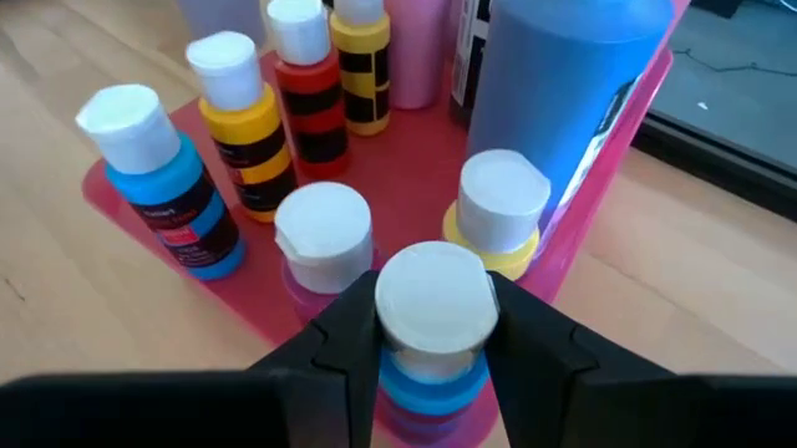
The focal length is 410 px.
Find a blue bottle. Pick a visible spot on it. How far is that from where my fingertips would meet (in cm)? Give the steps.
Where the fingertips would meet: at (435, 289), depth ~ 10.9 cm
Blue bottle: at (570, 47), depth ~ 10.6 cm
Ahead = object depth - fingertip depth = 10.6 - 10.9 = -0.3 cm
Right of the fingertips ~ 3.6 cm
Down from the fingertips ~ -6.4 cm
Distance = sqrt(ahead**2 + right**2 + down**2) = sqrt((-0.3)**2 + 3.6**2 + (-6.4)**2) = 7.3 cm
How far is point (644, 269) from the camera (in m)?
0.219
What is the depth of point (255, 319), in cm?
20.2
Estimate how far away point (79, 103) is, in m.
0.297
